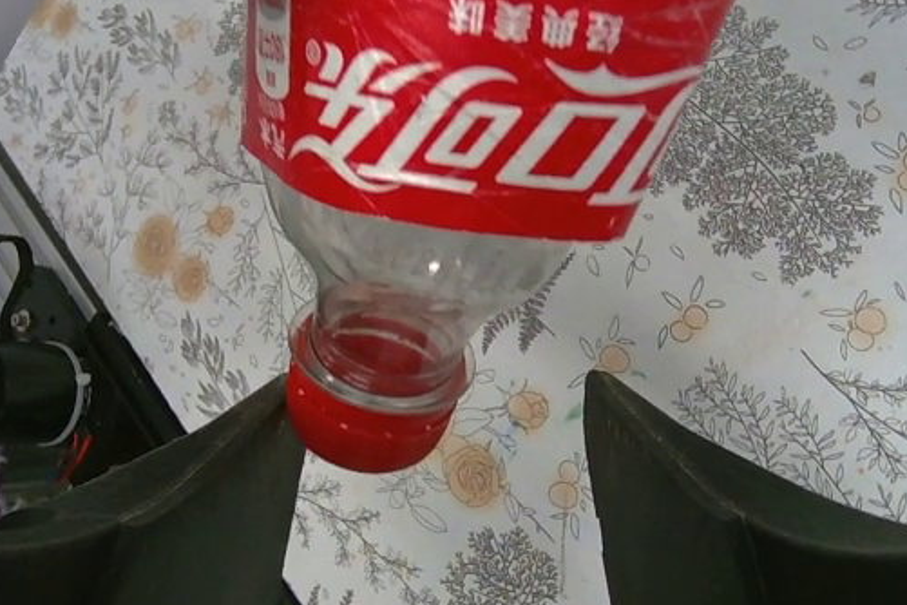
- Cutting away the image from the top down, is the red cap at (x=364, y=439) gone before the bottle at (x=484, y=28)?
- No
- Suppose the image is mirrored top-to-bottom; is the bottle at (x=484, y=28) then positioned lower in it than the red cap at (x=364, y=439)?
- Yes
